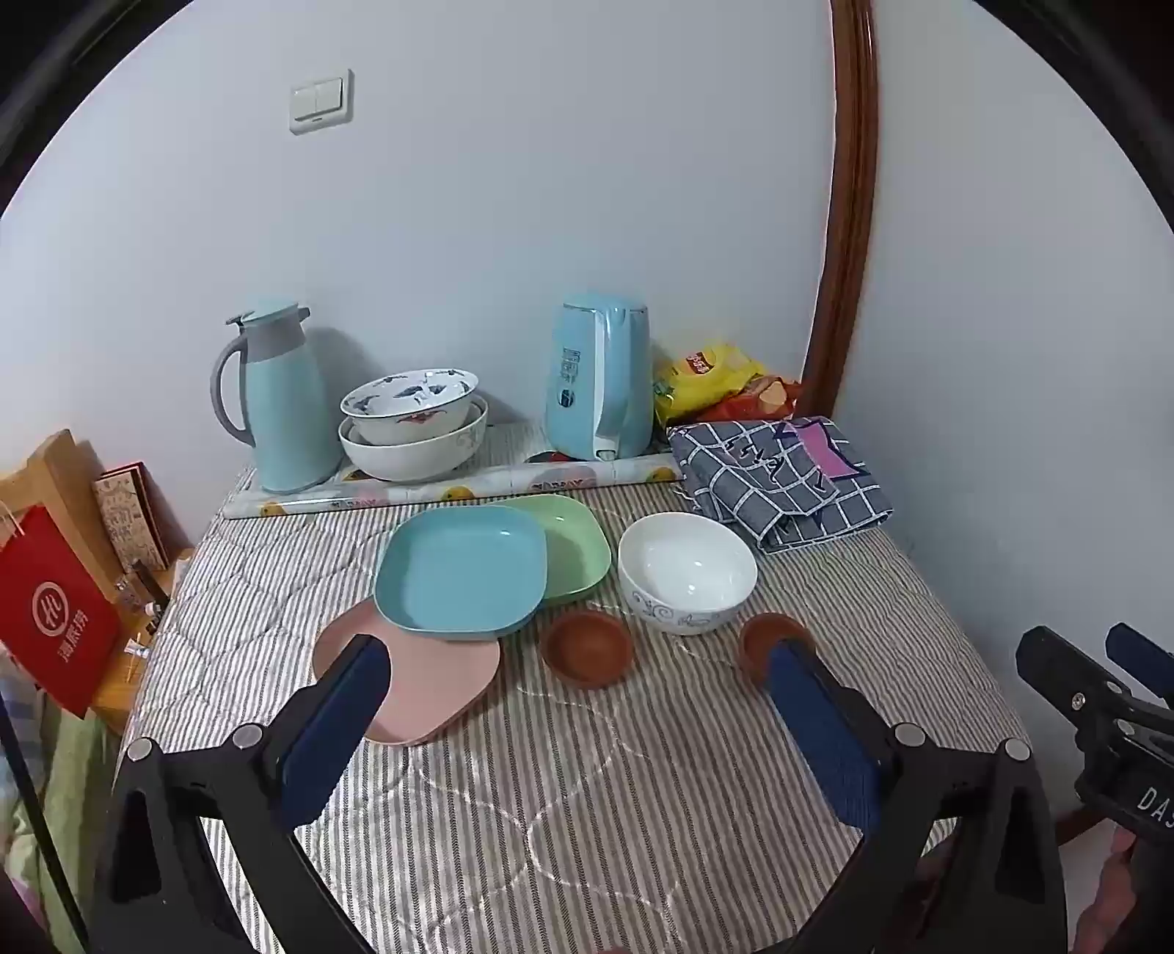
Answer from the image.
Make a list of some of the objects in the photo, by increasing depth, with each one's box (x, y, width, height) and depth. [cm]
pink plate: [312, 599, 188, 147]; 32.8 cm
small brown bowl: [540, 610, 94, 79]; 35.5 cm
small brown bowl: [739, 613, 77, 74]; 35.7 cm
blue square plate: [374, 505, 173, 134]; 38.8 cm
white bowl: [617, 512, 141, 123]; 41.9 cm
green plate: [501, 495, 111, 111]; 45.4 cm
light blue electric kettle: [211, 303, 132, 190]; 47.3 cm
white bowl: [339, 395, 148, 88]; 48.2 cm
folded checkered cloth: [668, 417, 224, 136]; 51.9 cm
light blue electric kettle: [545, 295, 108, 166]; 52.7 cm
red snack bag: [696, 375, 104, 46]; 56.7 cm
white bowl: [340, 368, 138, 77]; 60.6 cm
yellow chip bag: [654, 343, 112, 84]; 61.4 cm

